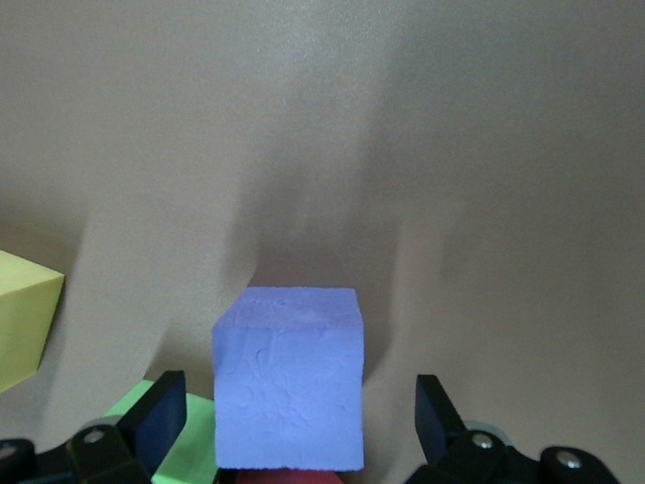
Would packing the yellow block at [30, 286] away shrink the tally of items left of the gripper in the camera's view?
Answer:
yes
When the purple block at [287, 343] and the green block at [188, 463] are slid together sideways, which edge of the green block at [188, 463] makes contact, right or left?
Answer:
right
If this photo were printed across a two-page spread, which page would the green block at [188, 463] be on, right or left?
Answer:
left
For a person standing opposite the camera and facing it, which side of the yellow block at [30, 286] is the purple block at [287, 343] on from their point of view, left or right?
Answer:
left
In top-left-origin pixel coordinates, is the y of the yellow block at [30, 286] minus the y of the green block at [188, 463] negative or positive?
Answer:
negative
